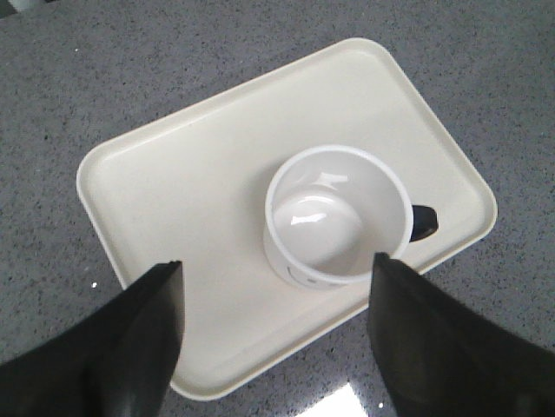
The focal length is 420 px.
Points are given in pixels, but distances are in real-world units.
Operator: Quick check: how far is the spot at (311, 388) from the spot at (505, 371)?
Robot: 27.6 cm
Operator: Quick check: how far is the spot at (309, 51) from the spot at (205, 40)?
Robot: 10.0 cm
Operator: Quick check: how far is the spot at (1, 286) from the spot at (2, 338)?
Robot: 3.7 cm
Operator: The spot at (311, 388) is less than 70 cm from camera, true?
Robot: Yes
